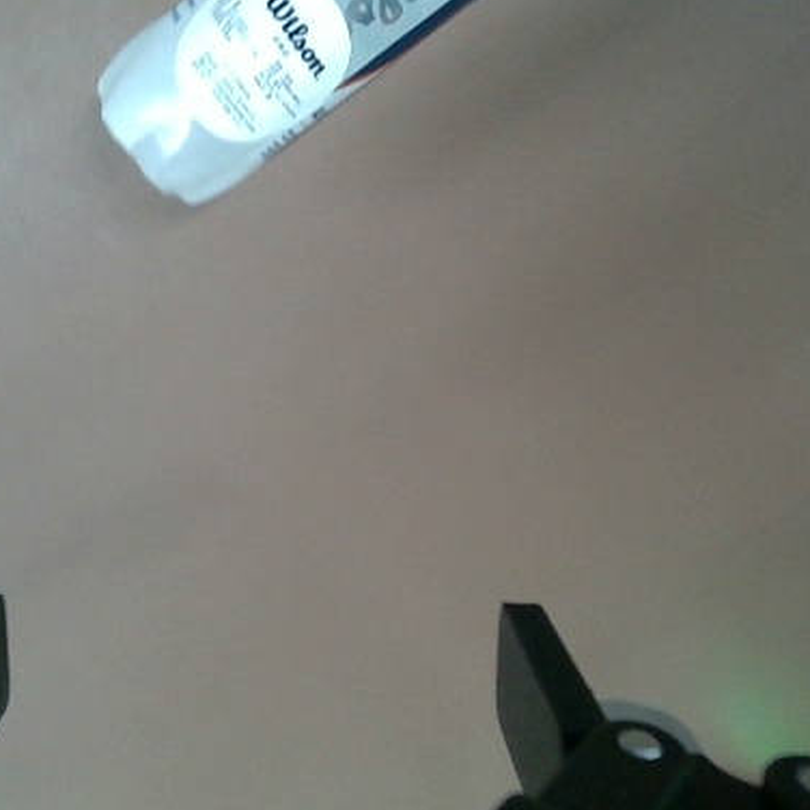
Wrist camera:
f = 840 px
<question>Say the move that gets the fingers lined up with the tennis ball can at (354, 3). Answer in cm.</question>
<answer>right 2.8cm and up 17.4cm</answer>
<question>How deep is the tennis ball can at (354, 3) relative to the fingertips, in the gripper's pointing direction, in cm?</question>
<answer>16.4cm</answer>
